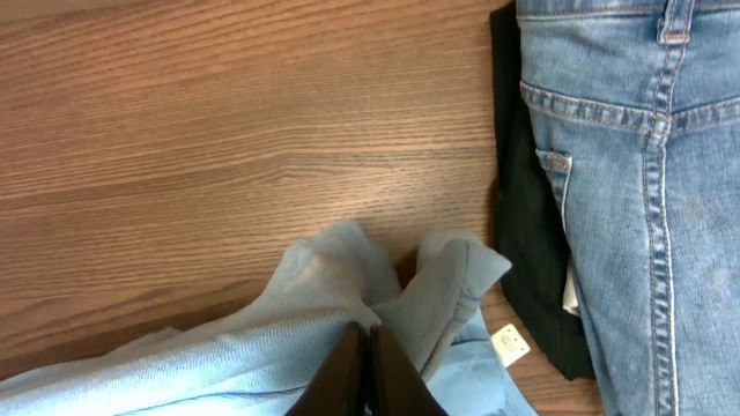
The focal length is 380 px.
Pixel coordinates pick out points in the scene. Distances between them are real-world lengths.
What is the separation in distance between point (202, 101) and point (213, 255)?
0.440 ft

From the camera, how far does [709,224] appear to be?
0.196m

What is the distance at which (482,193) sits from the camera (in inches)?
11.92

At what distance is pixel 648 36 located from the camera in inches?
7.07

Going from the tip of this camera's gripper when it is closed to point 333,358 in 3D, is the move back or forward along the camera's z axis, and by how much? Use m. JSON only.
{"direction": "back", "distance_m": 0.023}

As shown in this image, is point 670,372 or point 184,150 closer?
point 670,372

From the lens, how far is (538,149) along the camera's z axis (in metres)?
0.231

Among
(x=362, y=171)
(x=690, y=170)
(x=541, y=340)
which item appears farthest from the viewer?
(x=362, y=171)

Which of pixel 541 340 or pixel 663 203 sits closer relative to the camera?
pixel 663 203

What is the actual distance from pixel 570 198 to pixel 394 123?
148mm

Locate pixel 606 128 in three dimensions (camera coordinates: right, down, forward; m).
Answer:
(0.128, -0.041, 0.198)

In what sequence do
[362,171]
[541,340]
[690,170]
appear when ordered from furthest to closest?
[362,171], [541,340], [690,170]

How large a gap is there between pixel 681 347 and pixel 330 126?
10.77 inches

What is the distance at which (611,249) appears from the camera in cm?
21.1

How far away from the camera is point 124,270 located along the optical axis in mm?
320

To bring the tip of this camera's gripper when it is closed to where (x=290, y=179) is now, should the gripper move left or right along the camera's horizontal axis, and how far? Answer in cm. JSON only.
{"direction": "left", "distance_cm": 6.3}

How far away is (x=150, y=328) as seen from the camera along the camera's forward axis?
1.035 feet

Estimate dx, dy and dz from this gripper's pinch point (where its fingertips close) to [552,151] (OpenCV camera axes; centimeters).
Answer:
(11.0, -6.7, 12.6)

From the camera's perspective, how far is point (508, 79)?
0.954 ft

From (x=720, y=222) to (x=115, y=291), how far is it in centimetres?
42.6

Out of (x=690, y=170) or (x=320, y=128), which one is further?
(x=320, y=128)

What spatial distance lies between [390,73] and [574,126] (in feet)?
0.521

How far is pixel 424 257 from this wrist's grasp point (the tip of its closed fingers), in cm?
20.7

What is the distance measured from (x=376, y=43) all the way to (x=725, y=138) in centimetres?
23.9

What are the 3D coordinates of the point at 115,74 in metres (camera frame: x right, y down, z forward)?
(-0.225, -0.118, 0.332)

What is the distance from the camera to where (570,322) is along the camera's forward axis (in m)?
0.260

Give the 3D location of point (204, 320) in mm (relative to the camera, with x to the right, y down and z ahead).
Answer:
(-136, 96, 313)
